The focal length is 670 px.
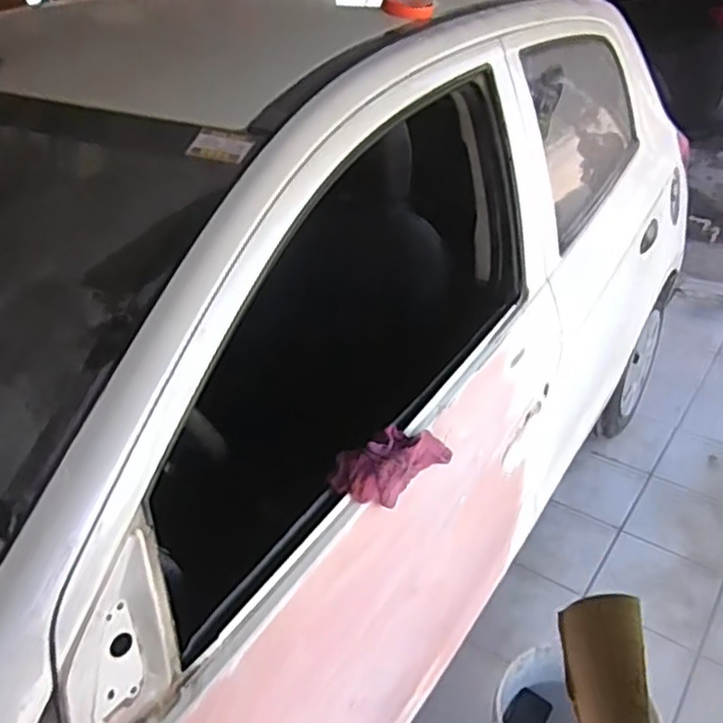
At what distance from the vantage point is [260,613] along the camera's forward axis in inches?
30.25

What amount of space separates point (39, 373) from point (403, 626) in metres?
0.645

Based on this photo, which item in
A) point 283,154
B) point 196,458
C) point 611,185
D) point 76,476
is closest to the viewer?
point 76,476

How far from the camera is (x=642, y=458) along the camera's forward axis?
2.326 meters

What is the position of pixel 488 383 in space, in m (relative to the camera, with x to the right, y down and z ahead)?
(0.210, 0.036, 1.108)

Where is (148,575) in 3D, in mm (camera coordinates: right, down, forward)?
(-207, 208, 651)

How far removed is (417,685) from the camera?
116.0 centimetres

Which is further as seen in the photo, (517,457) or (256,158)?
(517,457)

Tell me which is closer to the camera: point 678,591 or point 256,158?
point 256,158

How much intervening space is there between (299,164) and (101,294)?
10.71 inches

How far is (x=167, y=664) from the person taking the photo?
0.691m

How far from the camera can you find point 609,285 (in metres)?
1.607

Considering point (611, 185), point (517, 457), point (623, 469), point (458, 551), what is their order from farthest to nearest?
1. point (623, 469)
2. point (611, 185)
3. point (517, 457)
4. point (458, 551)

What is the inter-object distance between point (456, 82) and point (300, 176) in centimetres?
46.3

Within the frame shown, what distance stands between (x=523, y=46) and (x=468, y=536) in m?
0.897

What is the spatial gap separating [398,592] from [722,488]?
5.586ft

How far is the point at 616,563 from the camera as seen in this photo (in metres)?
2.014

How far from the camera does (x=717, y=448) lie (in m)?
2.371

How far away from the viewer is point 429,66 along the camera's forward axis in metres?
1.027

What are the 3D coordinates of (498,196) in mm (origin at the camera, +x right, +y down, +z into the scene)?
(250, -302, 1219)

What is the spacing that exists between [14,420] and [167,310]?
0.589 ft

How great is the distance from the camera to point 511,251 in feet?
4.061
